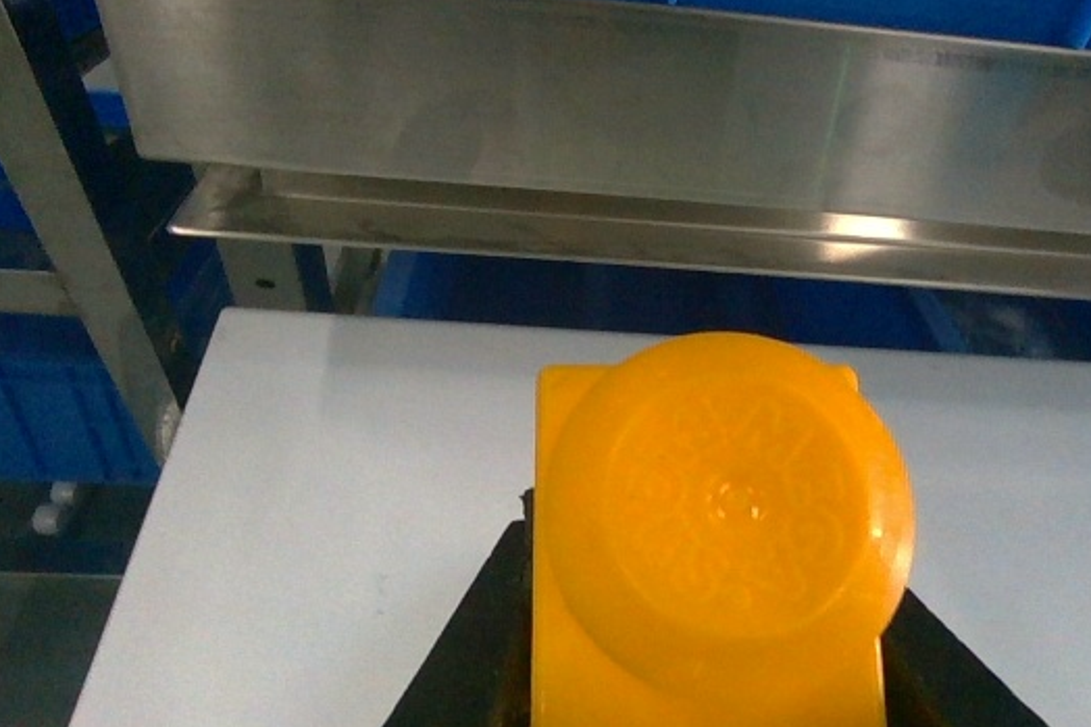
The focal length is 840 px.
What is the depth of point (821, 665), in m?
0.07
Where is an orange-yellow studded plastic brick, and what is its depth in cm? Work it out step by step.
Pixel: (727, 513)
Endpoints: (535, 588), (900, 597)
Size in pixels = √((900 - 535)² + (597 - 588)²) = 365 px
Physical size ≈ 3.0 cm
Depth = focal length × physical size / size in pixels = 840 × 3.0 / 365 = 6.9 cm
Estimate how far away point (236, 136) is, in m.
0.28
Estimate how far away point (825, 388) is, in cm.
7.0
